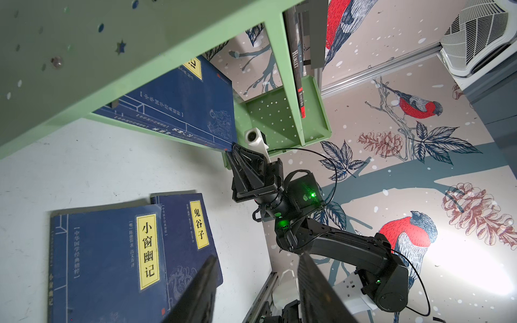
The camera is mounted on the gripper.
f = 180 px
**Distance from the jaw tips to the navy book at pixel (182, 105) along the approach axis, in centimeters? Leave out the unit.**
15.1

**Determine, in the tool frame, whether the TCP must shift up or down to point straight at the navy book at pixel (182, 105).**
up

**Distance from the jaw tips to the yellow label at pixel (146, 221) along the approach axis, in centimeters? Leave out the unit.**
15.1

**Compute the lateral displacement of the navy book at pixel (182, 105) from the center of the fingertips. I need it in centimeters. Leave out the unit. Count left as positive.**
8.4

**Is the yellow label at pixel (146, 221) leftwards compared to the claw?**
Yep.

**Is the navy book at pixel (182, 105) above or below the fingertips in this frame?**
Above.

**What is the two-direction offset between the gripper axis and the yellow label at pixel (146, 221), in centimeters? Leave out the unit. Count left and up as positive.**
17.0, -12.1

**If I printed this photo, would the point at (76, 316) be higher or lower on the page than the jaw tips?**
Lower.

